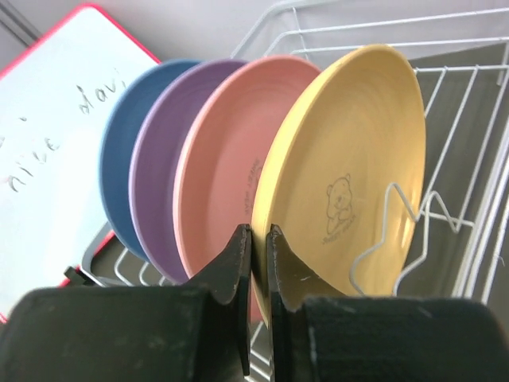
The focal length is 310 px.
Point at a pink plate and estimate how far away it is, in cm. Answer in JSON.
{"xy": [234, 129], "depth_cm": 19.1}
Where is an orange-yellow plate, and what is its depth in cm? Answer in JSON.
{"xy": [351, 138], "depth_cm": 19.0}
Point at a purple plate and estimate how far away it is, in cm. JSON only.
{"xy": [163, 114], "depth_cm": 19.4}
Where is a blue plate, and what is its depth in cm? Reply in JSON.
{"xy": [110, 174], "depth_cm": 21.1}
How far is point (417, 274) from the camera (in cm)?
26.5
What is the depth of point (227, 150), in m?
0.190
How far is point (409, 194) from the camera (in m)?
0.250
